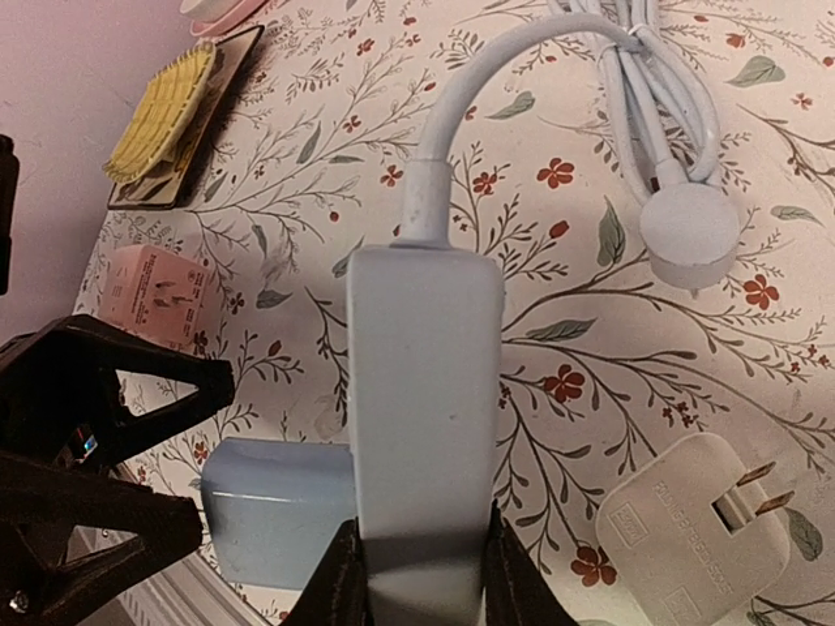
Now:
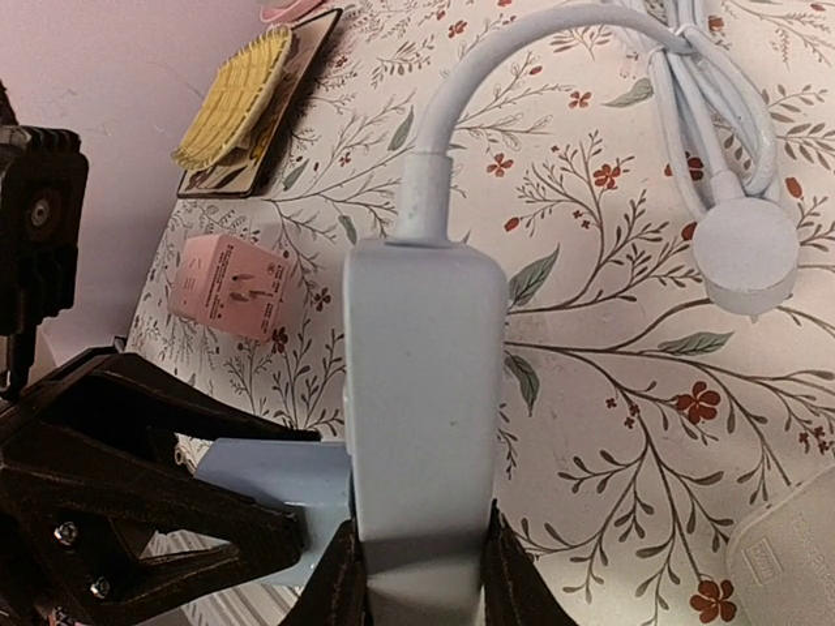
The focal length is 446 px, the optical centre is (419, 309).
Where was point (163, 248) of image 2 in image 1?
[95, 258]
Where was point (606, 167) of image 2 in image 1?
[484, 175]
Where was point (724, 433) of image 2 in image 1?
[590, 410]
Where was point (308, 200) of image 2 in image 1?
[226, 211]
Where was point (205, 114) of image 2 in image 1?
[135, 126]
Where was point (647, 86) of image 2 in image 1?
[528, 99]
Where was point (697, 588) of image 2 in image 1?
[576, 554]
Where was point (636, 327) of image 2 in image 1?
[505, 318]
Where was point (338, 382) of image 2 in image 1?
[252, 379]
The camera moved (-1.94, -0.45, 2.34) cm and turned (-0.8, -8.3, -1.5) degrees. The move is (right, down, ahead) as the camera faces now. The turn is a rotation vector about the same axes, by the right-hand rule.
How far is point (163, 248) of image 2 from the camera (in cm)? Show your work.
In image 1: (95, 258)
Lens distortion: too large to triangulate
Estimated depth ~ 49.7 cm
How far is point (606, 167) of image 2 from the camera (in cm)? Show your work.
In image 1: (484, 175)
Lens distortion: too large to triangulate
Estimated depth ~ 18.0 cm
